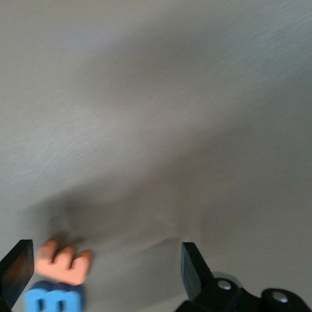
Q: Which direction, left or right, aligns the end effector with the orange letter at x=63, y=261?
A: left
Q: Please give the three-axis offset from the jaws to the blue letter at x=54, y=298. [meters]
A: left by 0.035, down by 0.030 and back by 0.002
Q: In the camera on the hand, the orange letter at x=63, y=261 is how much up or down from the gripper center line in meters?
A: down by 0.002
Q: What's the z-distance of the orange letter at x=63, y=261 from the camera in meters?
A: 0.158
